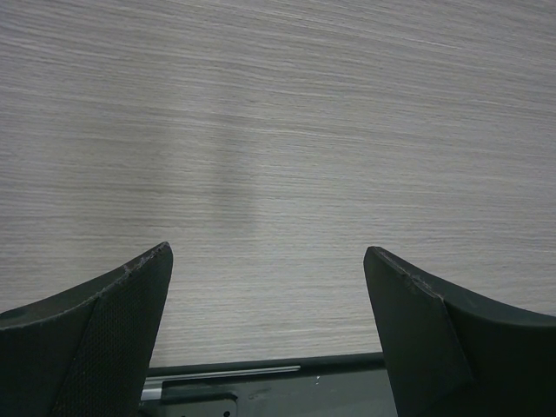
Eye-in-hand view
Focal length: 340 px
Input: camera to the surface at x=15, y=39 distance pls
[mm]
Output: 257 mm
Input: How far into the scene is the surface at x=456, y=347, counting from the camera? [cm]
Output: 7.7 cm
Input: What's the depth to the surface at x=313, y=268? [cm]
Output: 33.8 cm
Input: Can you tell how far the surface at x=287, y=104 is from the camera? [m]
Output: 0.315 m
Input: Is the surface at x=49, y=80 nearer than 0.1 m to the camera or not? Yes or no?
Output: No
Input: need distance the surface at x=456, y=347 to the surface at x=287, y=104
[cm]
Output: 27.3 cm
